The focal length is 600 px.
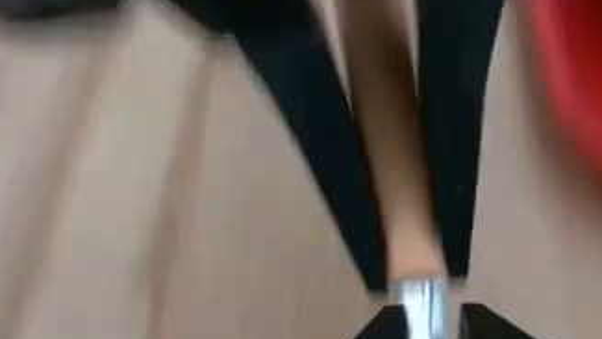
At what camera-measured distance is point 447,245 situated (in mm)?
106

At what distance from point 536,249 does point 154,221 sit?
5.55 inches

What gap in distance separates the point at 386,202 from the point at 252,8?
4.2cm

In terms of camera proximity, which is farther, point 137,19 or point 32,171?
point 137,19

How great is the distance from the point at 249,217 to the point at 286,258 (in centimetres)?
2.3

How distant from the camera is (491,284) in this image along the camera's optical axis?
19.9 cm

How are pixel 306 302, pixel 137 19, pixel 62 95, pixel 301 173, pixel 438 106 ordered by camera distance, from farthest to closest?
1. pixel 137 19
2. pixel 62 95
3. pixel 301 173
4. pixel 306 302
5. pixel 438 106

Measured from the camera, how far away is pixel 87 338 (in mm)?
203

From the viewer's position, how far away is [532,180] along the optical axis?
0.738ft

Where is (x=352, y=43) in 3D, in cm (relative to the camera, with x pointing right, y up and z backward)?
(1.0, 2.3, -11.1)

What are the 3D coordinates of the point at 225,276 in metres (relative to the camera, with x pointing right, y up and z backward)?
(-0.026, -0.038, -0.212)

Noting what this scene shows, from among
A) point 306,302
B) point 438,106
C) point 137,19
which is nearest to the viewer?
point 438,106

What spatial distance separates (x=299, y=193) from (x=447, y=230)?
12.9cm

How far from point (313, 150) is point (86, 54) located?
210 millimetres

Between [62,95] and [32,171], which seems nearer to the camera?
[32,171]

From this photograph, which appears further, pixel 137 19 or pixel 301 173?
pixel 137 19

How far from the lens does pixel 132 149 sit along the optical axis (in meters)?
0.25

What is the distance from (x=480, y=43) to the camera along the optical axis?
3.97 inches

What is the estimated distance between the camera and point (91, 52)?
0.29 metres

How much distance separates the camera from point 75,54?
292mm

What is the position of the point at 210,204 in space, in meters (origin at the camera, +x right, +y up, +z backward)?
(-0.033, -0.014, -0.231)

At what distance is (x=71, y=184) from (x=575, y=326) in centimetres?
19.4

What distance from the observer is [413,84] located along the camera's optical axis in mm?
109
